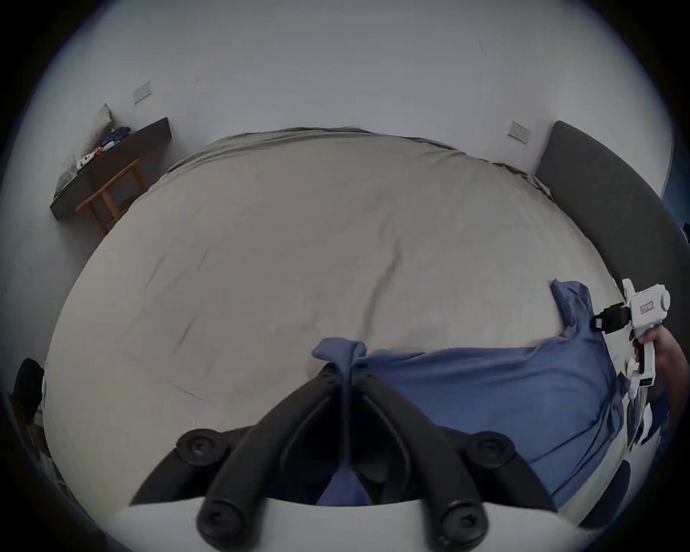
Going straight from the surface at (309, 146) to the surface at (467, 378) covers 775 millimeters.
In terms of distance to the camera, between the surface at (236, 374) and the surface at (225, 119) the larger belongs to the surface at (225, 119).
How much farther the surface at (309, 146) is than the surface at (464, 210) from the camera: 204 millimeters.
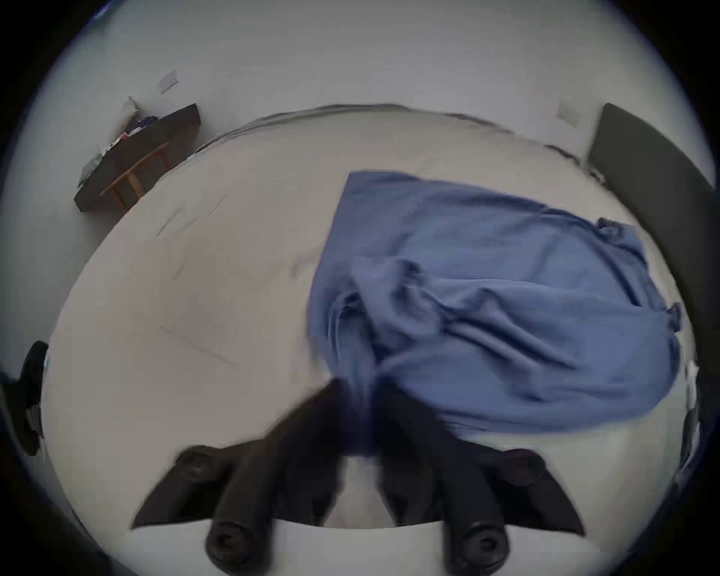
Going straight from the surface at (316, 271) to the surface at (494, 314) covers 138 millimeters.
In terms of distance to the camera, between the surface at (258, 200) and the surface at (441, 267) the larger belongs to the surface at (258, 200).
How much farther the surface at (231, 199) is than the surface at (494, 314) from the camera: 121 millimeters.
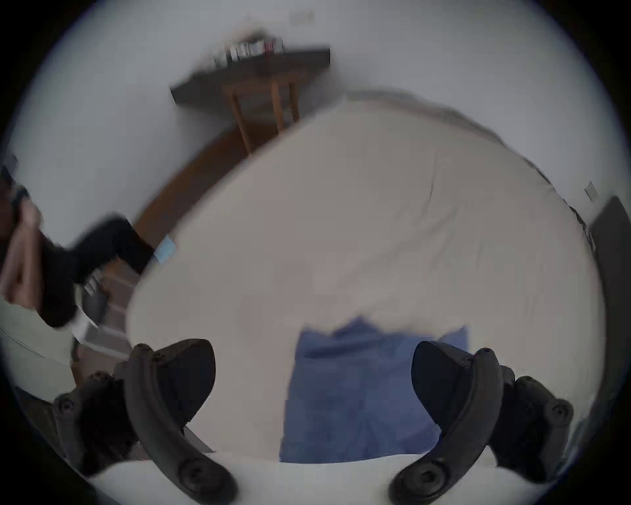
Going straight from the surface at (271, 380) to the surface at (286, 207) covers 294 millimeters.
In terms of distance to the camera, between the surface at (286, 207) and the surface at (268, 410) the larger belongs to the surface at (286, 207).
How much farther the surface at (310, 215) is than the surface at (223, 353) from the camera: 110 millimeters.
